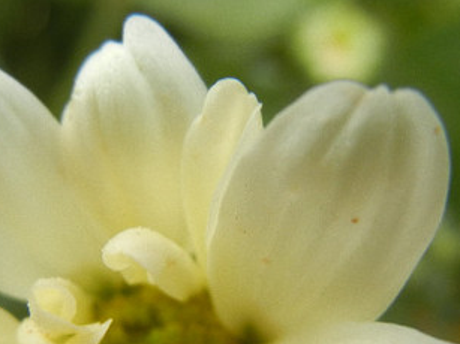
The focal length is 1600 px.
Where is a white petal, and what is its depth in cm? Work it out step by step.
Pixel: (328, 208)
Opposite edges: (227, 322), (424, 100)
Size in the image = √((424 − 227)² + (322 − 100)²) = 297 px
Real size ≈ 1.5 cm
Distance = focal length × real size ÷ size in the image = 1600 × 1.5 ÷ 297 = 8.1 cm
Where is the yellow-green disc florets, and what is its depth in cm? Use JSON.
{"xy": [153, 343], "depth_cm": 8.6}
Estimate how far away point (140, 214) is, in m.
0.09
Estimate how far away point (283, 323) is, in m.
0.08
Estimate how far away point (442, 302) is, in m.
0.12
